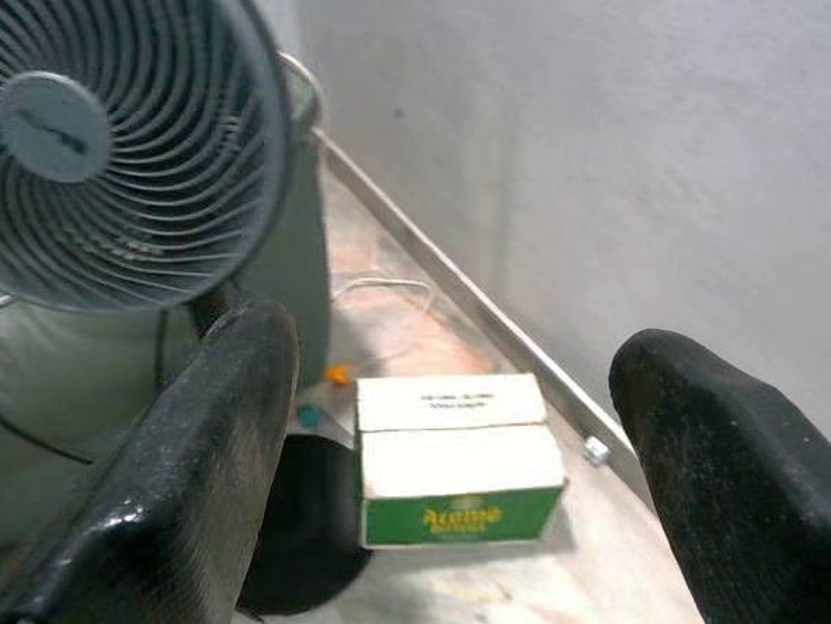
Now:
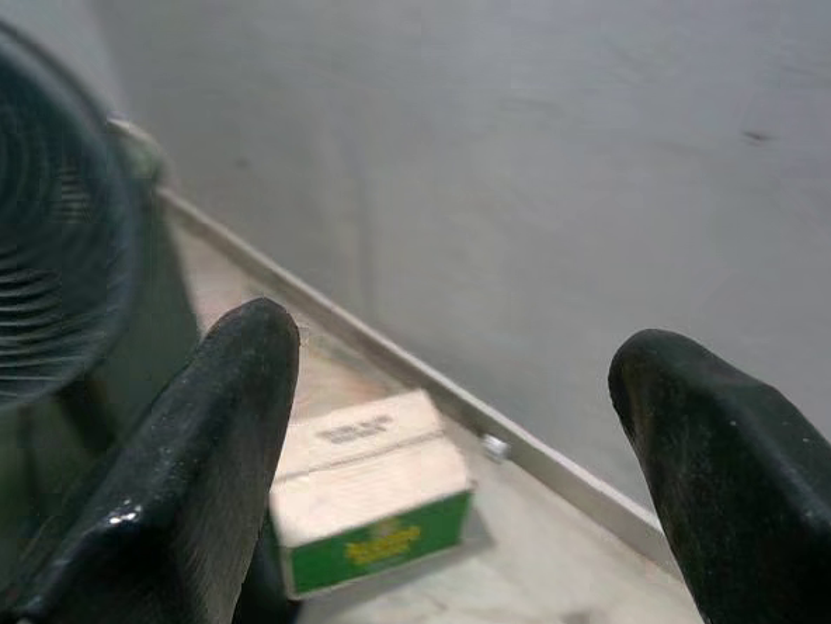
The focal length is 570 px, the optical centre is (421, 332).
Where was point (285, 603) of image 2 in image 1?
[357, 550]
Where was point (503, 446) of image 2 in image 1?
[604, 450]
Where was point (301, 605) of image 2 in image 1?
[371, 554]
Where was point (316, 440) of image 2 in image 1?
[414, 401]
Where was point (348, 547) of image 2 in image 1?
[426, 513]
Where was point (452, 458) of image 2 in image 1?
[549, 450]
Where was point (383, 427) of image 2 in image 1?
[483, 403]
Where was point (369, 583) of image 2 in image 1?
[440, 552]
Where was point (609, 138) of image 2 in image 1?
[811, 136]
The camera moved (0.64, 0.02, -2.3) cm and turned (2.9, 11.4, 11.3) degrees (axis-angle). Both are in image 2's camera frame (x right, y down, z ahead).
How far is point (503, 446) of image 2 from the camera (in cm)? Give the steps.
Match in image 1: (604, 450)
Lens distortion: small
Corrected for the turn = (604, 450) rotated by (-2.9, -11.4, -11.3) degrees = (508, 448)
Parallax in x = 508 - 503 = 5 px, too small to triangulate
Estimated depth ~ 102.0 cm
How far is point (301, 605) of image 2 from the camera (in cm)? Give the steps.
Match in image 1: (371, 554)
Lens distortion: small
Corrected for the turn = (371, 554) rotated by (-2.9, -11.4, -11.3) degrees = (302, 613)
Parallax in y = 613 - 605 = 8 px, too small to triangulate
Estimated depth ~ 86.2 cm
